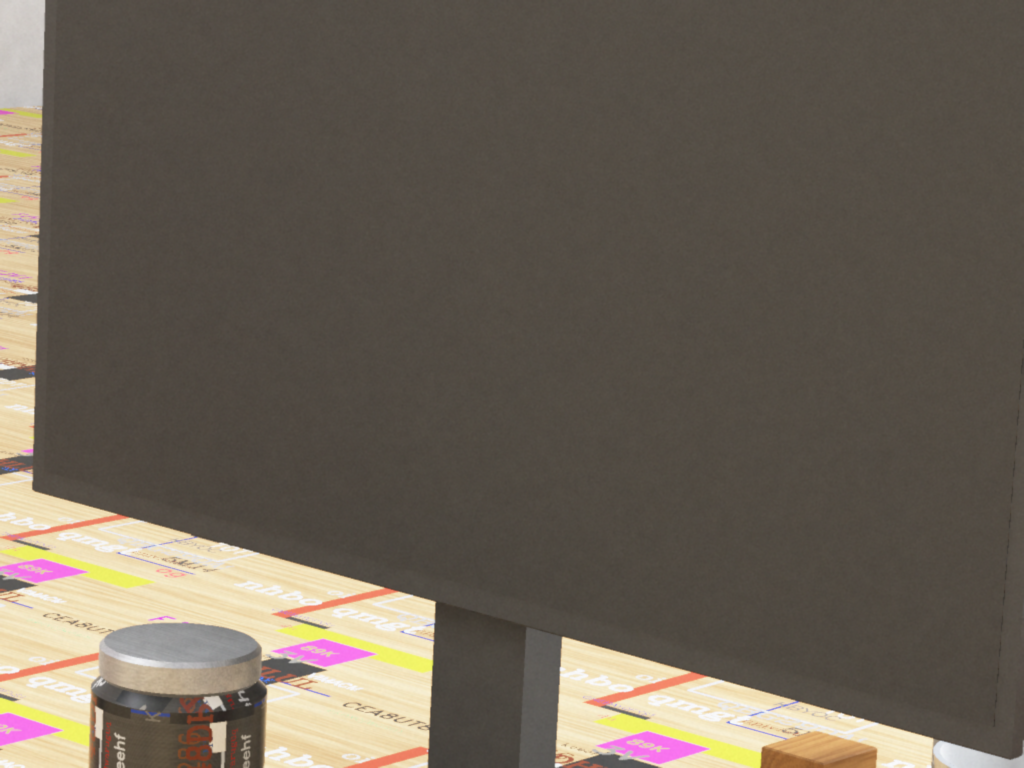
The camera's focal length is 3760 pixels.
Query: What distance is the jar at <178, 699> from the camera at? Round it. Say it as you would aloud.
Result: one hundred fifty-five centimetres
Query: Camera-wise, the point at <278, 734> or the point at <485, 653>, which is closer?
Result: the point at <485, 653>
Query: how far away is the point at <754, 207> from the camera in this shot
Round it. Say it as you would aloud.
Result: one hundred fifty-four centimetres
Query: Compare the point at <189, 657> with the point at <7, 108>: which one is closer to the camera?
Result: the point at <189, 657>
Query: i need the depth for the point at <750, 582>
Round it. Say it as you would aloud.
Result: one hundred fifty-six centimetres
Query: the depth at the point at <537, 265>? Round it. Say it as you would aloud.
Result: one hundred sixty-two centimetres
